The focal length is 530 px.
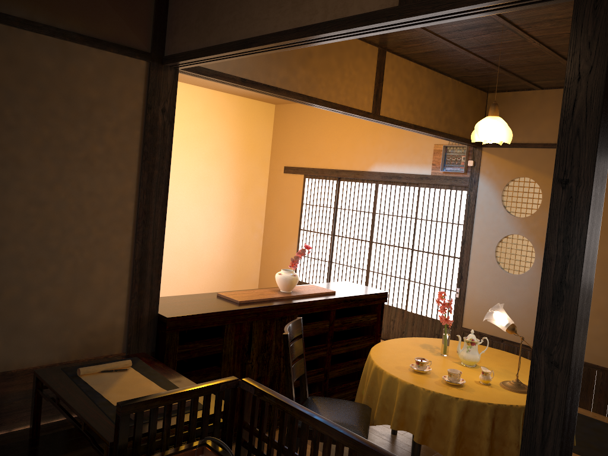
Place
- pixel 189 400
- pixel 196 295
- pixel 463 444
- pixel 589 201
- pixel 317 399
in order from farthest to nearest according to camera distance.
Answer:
1. pixel 196 295
2. pixel 317 399
3. pixel 463 444
4. pixel 189 400
5. pixel 589 201

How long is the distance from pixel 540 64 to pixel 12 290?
4.24m

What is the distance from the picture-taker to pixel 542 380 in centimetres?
147

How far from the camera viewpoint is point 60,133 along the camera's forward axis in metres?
2.70

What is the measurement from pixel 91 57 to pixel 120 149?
19.9 inches

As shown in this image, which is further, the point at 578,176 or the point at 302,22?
the point at 302,22

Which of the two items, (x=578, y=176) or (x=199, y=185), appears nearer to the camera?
(x=578, y=176)

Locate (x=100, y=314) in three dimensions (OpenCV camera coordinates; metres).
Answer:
(-1.14, 0.57, 2.95)

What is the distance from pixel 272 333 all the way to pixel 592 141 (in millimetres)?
2762

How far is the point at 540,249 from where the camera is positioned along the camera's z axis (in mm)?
5287

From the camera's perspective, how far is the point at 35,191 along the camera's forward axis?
265 cm

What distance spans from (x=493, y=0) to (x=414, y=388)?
2319 millimetres

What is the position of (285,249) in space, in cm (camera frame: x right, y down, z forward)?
(-27, 55, 798)

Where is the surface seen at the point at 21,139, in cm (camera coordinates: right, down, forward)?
(-139, -36, 258)

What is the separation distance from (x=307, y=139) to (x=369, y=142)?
116 cm

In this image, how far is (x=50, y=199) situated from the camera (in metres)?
2.70

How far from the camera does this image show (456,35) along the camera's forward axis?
154 inches

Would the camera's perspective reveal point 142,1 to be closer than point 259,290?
Yes

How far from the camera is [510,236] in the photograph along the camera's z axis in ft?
22.0

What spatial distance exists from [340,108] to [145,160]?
1.71 m

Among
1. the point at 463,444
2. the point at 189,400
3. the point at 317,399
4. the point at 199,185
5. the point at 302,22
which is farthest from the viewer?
the point at 199,185

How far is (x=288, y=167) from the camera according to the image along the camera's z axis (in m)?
7.98

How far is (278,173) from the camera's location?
8162 millimetres
